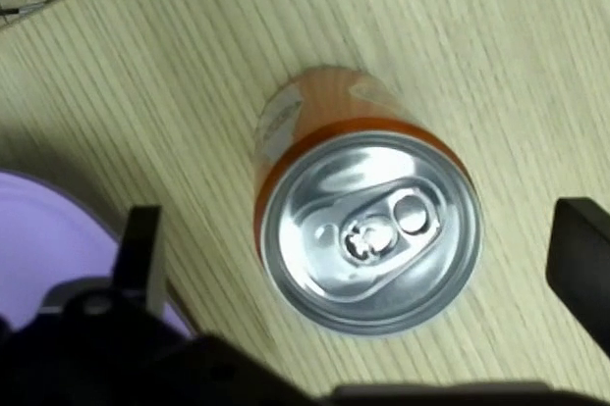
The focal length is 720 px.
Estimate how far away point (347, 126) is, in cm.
17.4
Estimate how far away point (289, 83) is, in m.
0.261
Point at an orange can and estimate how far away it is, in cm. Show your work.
Position in the image: (366, 197)
Edge pixels: (277, 288), (428, 131)
Size in pixels = sqrt((428 - 277)^2 + (288 - 131)^2) = 218 px
Real size ≈ 5.4 cm
Distance from the camera = focal length * real size / size in pixels = 720 * 5.4 / 218 = 17.8 cm
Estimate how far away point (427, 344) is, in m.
0.294
